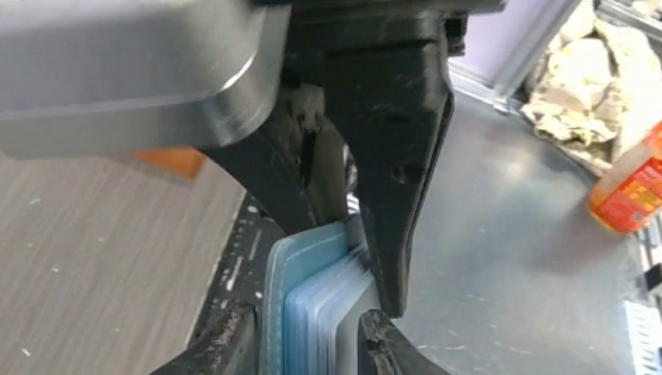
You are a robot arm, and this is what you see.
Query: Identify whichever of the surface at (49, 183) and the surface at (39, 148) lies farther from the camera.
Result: surface at (49, 183)
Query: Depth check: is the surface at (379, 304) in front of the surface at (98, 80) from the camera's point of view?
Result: No
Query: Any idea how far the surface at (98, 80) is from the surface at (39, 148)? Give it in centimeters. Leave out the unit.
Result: 1.7
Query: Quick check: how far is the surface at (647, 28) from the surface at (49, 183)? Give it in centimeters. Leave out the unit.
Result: 114.6
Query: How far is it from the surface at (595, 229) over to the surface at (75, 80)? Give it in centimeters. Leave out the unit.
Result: 82.6
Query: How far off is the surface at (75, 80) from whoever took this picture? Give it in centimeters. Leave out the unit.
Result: 6.7
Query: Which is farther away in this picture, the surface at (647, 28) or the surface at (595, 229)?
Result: surface at (647, 28)
